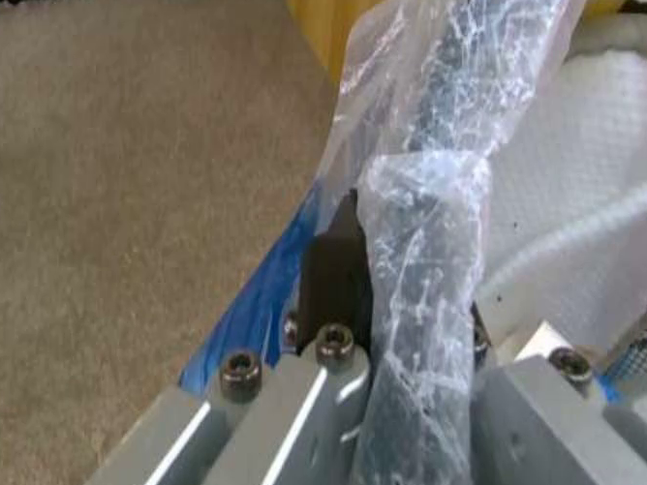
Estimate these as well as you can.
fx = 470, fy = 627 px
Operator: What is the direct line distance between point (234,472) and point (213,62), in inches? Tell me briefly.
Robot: Estimated: 28.8 inches.
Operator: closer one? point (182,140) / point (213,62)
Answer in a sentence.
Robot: It's point (182,140).
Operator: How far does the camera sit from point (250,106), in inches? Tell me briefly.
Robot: Close to 27.3 inches.
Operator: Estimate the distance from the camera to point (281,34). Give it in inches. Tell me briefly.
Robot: Approximately 31.6 inches.
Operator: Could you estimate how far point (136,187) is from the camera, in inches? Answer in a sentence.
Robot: I'd say 23.2 inches.
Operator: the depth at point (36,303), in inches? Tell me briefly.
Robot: Roughly 19.4 inches.
